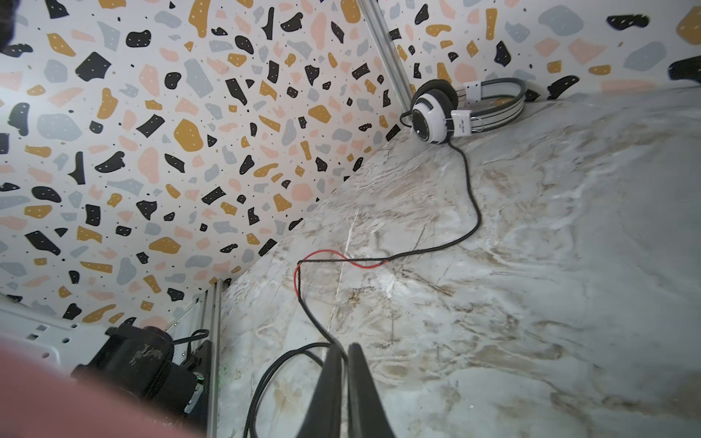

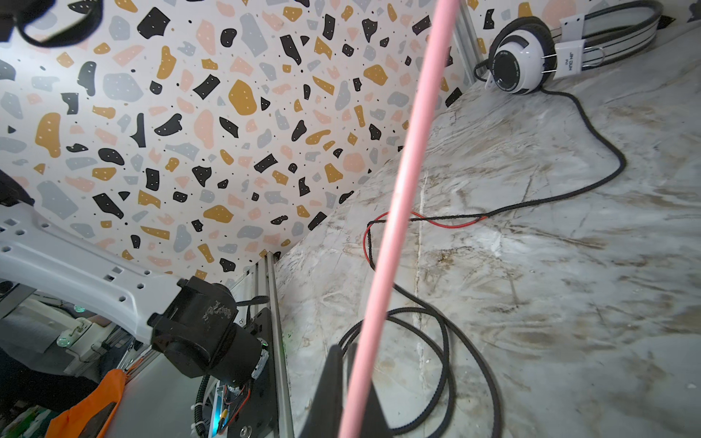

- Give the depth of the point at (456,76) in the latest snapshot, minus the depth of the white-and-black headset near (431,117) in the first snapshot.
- 20.5 cm
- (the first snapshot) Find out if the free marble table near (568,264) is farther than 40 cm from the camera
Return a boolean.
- False
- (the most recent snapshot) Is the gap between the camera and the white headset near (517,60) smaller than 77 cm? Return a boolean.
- True
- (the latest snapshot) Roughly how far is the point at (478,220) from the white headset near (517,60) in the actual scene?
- 28.7 cm
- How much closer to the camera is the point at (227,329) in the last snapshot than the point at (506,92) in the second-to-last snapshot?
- 17.6 cm
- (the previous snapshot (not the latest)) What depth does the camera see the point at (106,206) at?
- 54.0 cm
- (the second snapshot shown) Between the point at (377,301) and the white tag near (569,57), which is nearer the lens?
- The point at (377,301)
